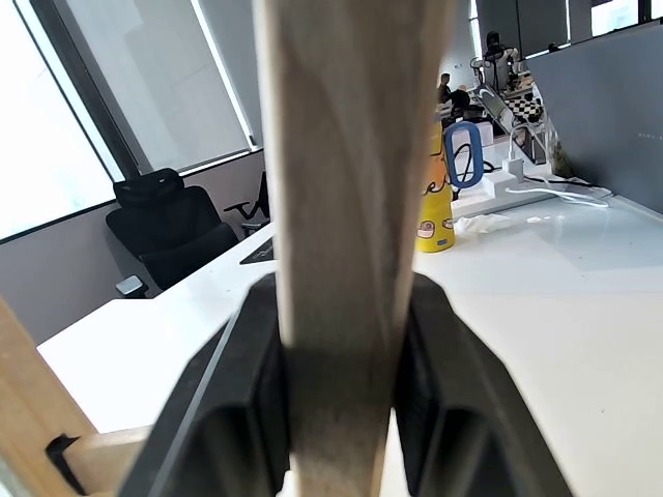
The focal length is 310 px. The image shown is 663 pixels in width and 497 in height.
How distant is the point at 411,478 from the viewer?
63 mm

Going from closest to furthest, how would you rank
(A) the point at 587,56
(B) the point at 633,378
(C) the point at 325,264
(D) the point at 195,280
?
(C) the point at 325,264, (B) the point at 633,378, (A) the point at 587,56, (D) the point at 195,280

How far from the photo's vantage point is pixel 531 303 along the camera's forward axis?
1.061 feet

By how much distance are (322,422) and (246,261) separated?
68.8 centimetres

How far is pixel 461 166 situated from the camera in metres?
0.49

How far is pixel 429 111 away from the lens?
0.05 m

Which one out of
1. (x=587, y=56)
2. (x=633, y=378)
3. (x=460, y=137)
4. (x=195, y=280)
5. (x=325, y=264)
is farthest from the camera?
(x=195, y=280)

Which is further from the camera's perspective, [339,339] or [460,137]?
[460,137]

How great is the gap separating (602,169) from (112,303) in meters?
0.99

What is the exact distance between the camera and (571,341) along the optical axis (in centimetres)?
26.9

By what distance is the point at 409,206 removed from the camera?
55 millimetres

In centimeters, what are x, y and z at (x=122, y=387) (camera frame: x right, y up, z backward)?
(-28.0, -16.2, -41.0)

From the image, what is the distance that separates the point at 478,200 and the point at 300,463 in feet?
1.89

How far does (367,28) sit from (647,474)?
26.3 cm

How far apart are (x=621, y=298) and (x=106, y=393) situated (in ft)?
1.95

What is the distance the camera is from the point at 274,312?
6.6cm

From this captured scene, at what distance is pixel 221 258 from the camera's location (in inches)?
31.56

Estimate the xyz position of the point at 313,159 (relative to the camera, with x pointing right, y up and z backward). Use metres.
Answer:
(-0.004, 0.017, -0.052)

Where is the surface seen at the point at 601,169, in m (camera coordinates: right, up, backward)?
(0.411, 0.147, -0.488)

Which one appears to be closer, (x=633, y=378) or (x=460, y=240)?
(x=633, y=378)

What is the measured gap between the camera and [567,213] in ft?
1.54

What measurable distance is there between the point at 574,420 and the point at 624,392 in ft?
0.14

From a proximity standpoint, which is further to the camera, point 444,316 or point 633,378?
point 633,378
